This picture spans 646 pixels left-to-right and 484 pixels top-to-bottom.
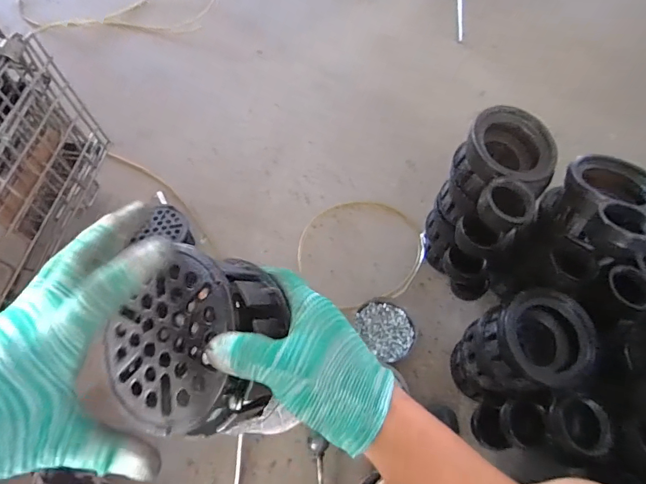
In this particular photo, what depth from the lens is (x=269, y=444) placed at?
747mm

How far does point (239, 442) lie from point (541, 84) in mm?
1237

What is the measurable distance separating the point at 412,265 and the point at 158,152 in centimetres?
73.2

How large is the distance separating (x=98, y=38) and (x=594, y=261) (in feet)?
4.533

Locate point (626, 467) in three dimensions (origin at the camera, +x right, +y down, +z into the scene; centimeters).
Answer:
(42.6, 31.6, 55.0)

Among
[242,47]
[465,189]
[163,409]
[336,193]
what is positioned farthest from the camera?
[242,47]

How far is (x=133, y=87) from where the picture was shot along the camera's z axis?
1172mm

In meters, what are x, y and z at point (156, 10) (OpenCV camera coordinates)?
(-0.505, -0.708, 1.272)

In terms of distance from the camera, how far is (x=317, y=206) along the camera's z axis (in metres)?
1.017

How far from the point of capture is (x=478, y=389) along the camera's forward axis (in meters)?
0.758

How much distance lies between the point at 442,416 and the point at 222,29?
121.3 centimetres

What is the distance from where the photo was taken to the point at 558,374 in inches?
22.95

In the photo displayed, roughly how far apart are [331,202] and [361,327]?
34.0cm

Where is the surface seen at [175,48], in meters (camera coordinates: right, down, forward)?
(-0.433, -0.574, 1.229)

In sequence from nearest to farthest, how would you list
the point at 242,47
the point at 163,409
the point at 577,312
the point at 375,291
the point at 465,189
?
the point at 163,409 < the point at 577,312 < the point at 465,189 < the point at 375,291 < the point at 242,47

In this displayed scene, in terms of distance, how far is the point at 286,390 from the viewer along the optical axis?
25.4 centimetres

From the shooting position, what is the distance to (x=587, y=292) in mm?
658

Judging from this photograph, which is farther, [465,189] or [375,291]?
[375,291]

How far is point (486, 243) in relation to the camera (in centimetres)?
63.4

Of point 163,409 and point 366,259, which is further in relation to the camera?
point 366,259

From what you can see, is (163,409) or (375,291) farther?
(375,291)

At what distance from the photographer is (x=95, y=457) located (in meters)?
0.247

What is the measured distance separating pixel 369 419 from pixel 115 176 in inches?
35.12
